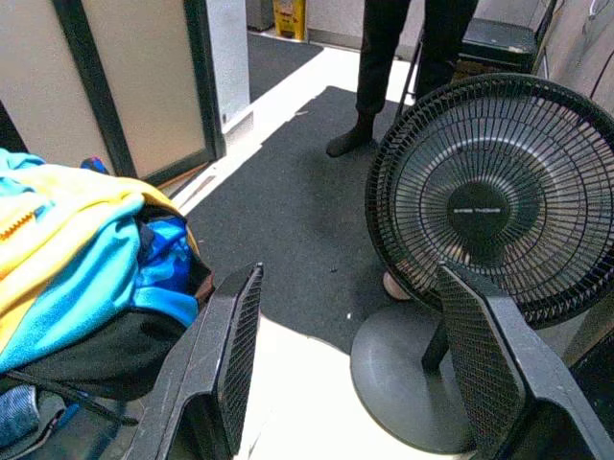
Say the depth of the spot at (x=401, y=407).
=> 72.0 cm
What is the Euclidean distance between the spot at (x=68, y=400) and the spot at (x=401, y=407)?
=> 61.1 cm
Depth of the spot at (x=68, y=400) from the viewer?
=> 26.1 cm
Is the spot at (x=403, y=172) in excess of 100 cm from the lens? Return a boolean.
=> false
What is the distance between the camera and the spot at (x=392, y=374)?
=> 76.6 cm
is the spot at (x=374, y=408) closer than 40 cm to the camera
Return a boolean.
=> false
